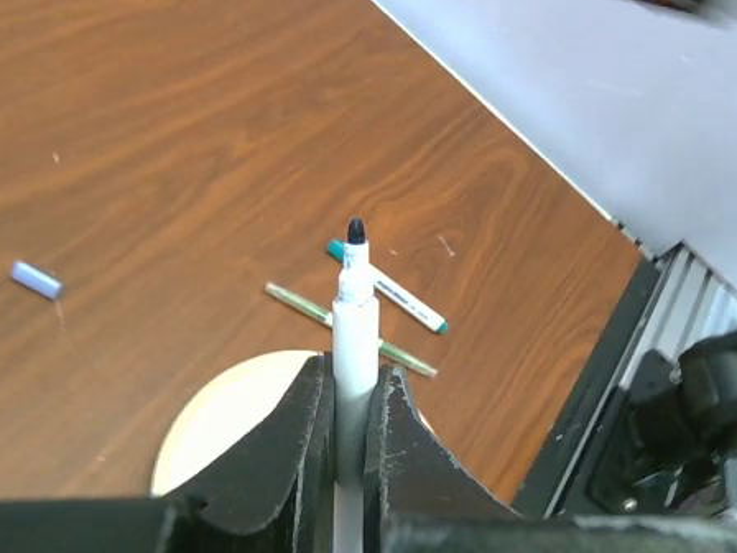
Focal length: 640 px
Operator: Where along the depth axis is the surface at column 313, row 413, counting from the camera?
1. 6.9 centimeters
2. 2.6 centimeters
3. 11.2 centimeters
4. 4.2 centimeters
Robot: 3
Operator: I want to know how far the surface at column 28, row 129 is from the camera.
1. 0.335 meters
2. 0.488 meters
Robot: 2
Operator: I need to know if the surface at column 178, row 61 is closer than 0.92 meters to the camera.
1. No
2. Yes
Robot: 2
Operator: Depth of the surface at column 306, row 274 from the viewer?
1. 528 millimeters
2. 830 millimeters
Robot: 1
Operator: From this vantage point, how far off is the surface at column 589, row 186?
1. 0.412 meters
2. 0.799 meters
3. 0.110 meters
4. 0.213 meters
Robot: 2
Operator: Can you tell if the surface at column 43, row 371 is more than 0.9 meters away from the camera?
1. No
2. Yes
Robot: 1
